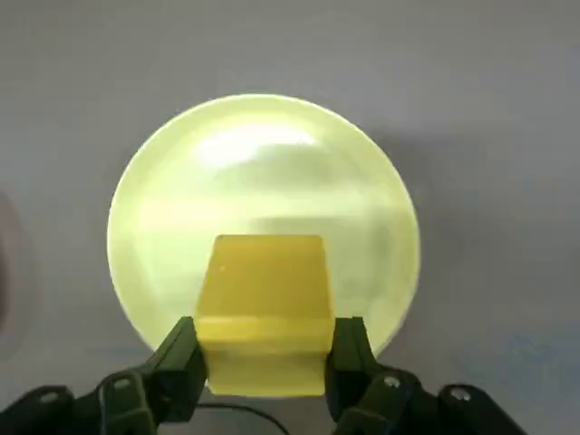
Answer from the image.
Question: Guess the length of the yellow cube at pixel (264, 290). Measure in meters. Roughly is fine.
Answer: 0.06 m

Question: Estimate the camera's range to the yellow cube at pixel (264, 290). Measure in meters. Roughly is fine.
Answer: 0.13 m

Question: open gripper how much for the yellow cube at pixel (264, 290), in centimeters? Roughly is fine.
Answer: 5 cm

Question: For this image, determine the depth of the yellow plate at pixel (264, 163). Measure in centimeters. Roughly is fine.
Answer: 21 cm

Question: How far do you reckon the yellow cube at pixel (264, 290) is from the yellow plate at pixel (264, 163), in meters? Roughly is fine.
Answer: 0.10 m

